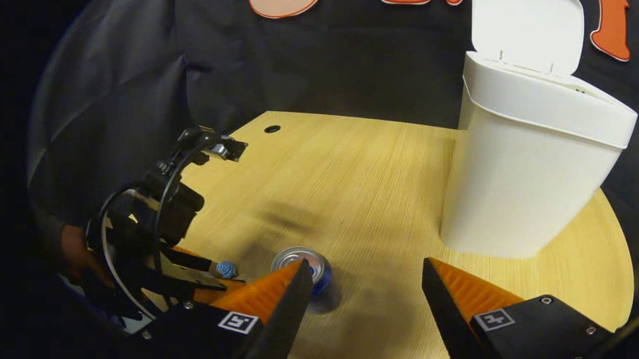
Pixel (x=347, y=10) appears at a camera distance of 39 centimetres.
In camera coordinates, pixel (x=510, y=58) has a depth of 21 centimetres.
Checking pixel (x=456, y=283) against pixel (x=365, y=212), the one with less depth is pixel (x=456, y=283).
The distance of pixel (x=456, y=283) from pixel (x=230, y=205) is about 40 centimetres.
Pixel (x=238, y=197) appears at a camera distance of 44 centimetres.
Depth comparison of pixel (x=488, y=158) and pixel (x=230, y=205): the farther is pixel (x=230, y=205).
